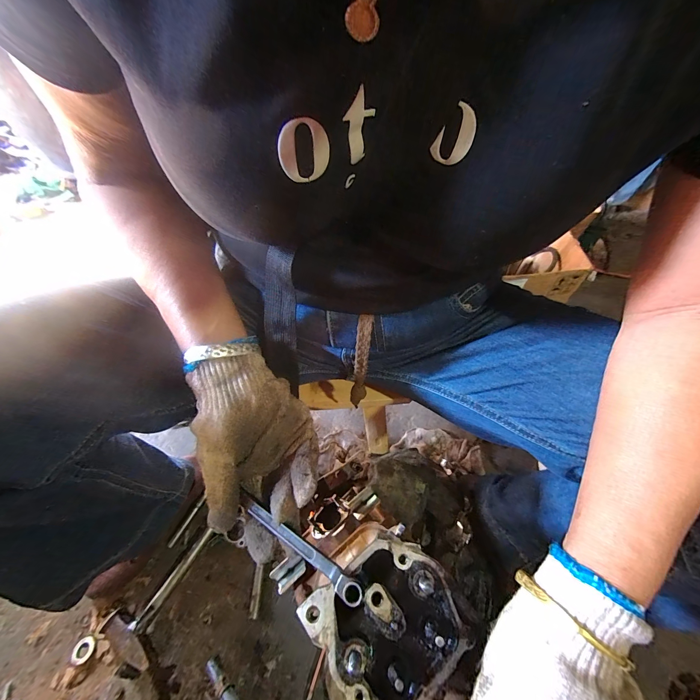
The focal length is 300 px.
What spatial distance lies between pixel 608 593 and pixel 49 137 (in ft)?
4.83

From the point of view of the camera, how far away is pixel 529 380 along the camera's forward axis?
10.94 inches

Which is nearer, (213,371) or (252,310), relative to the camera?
(213,371)

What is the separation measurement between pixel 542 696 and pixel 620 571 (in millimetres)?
70

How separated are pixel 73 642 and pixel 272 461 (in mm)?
499

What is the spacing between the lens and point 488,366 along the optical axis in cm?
30.0

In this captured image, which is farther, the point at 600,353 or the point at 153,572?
the point at 153,572

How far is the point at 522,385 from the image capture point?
0.917ft

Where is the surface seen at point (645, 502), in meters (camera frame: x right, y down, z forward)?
(0.161, 0.083, 0.164)

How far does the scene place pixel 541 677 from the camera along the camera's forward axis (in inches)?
5.62

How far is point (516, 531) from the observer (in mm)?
404

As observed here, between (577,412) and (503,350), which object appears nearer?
(577,412)

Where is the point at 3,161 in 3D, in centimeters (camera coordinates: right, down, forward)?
(-127.0, -69.2, 110.3)

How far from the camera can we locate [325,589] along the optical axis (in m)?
0.22

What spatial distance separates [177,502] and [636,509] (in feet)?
1.77

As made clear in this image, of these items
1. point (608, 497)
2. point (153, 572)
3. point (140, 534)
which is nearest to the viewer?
point (608, 497)

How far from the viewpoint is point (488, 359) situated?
0.986 feet

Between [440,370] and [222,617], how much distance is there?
51.3cm

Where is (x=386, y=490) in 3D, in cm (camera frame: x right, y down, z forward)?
(5.9, 22.9, 48.9)

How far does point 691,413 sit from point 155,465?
1.787 ft

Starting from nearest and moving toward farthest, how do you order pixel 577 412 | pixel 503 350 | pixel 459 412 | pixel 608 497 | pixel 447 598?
pixel 608 497 < pixel 447 598 < pixel 577 412 < pixel 503 350 < pixel 459 412

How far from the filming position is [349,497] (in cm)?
37.5

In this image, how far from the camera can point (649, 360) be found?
195mm
